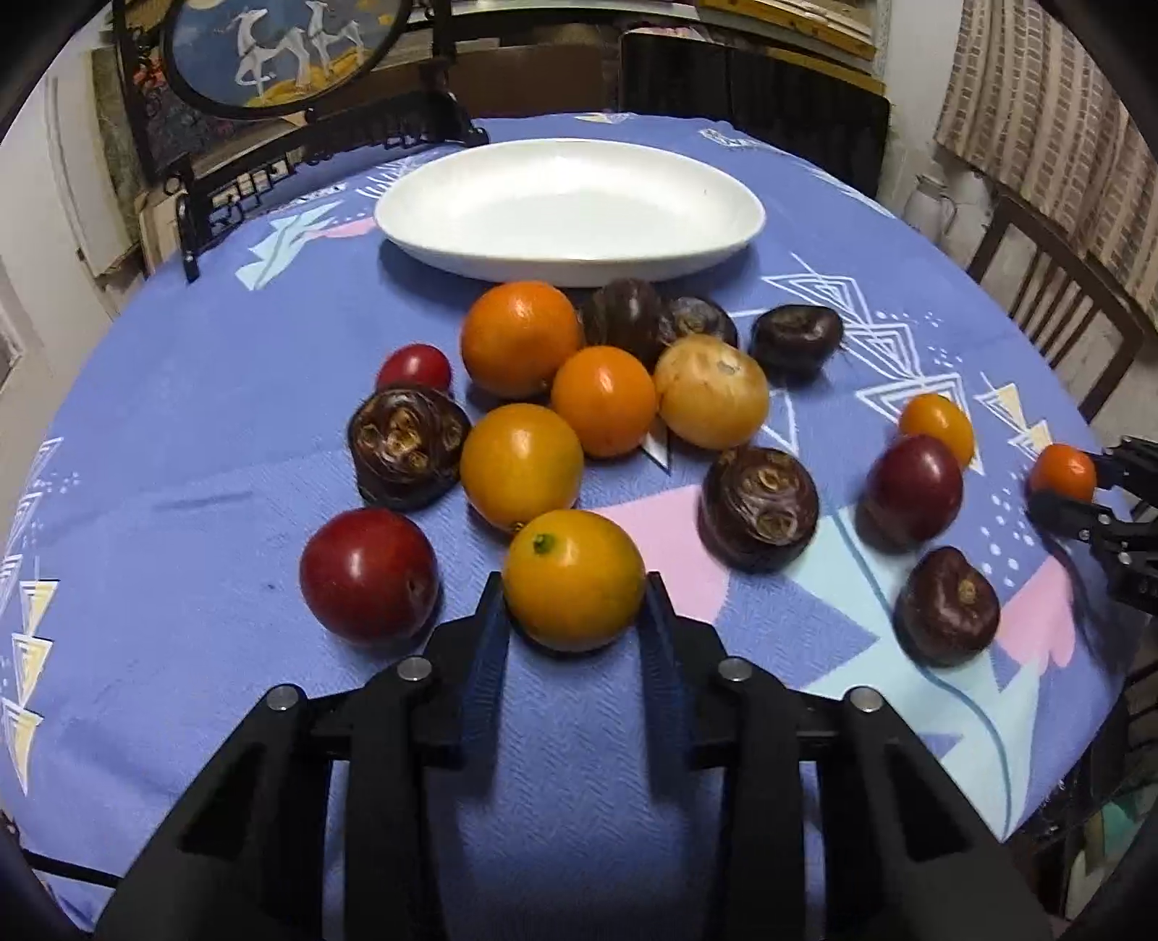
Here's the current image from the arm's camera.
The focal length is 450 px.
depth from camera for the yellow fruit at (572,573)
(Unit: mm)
99 millimeters
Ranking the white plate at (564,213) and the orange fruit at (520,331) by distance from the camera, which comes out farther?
the white plate
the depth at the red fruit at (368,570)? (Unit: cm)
9.9 centimeters
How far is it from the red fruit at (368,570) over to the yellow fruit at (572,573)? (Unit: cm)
5.0 centimeters
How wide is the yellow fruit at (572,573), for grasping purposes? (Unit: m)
0.034 meters
